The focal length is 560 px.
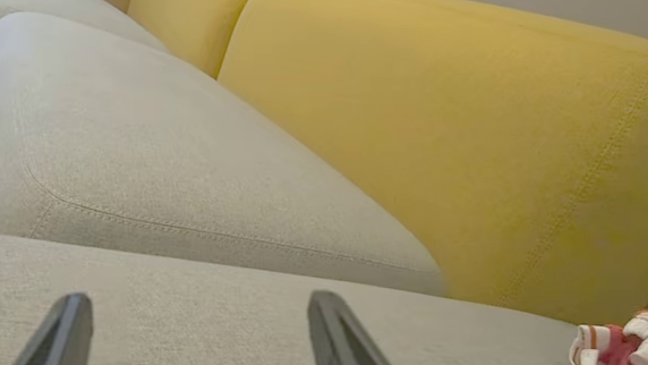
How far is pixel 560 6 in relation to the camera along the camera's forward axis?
117.8 centimetres

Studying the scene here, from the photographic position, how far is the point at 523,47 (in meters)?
0.85

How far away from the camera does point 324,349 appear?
0.09 metres

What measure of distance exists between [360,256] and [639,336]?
0.28 m

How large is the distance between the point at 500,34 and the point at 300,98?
0.45 meters

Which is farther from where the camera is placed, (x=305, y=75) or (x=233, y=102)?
(x=305, y=75)

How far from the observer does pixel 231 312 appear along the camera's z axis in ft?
0.99

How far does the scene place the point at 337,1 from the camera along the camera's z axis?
1.24 m

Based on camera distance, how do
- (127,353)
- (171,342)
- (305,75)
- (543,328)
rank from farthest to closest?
1. (305,75)
2. (543,328)
3. (171,342)
4. (127,353)

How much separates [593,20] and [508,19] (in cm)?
28.2

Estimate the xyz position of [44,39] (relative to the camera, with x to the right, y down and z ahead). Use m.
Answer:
(-0.516, -0.274, 0.994)

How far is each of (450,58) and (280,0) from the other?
628mm

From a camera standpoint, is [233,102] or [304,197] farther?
[233,102]

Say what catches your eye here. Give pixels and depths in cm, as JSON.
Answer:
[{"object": "yellow backrest", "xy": [468, 118], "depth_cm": 86.0}]

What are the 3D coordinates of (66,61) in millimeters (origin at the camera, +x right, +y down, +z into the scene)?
(-407, -198, 854)

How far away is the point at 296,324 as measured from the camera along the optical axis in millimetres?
317

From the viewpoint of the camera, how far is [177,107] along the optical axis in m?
0.84

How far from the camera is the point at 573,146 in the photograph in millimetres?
739
